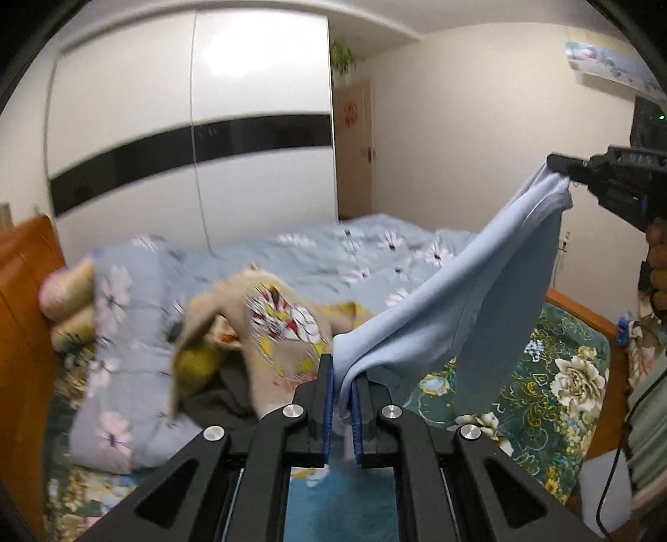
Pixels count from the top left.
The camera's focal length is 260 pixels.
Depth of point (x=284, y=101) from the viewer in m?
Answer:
By my estimate, point (x=284, y=101) is 1.36 m from the camera.
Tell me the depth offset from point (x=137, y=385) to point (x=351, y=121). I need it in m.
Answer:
Point (x=351, y=121) sits deeper in the scene than point (x=137, y=385), by 2.33 m.
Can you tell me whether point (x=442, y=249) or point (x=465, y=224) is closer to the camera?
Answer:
The nearer to the camera, of point (x=442, y=249) and point (x=465, y=224), is point (x=442, y=249).
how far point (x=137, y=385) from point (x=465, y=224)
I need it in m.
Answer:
From point (x=137, y=385) to point (x=465, y=224) it is 2.55 m.
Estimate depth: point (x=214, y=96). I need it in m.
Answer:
Relative to the camera, point (x=214, y=96) sits at a depth of 1.11 m.
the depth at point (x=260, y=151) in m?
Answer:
The z-distance from the camera to point (x=260, y=151) is 1.44 m.
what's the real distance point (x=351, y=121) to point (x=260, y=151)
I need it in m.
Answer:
Point (x=351, y=121) and point (x=260, y=151) are 1.98 m apart.
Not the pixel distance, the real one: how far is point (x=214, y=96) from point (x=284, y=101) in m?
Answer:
Going straight from point (x=214, y=96) to point (x=284, y=101) covers 0.48 m.
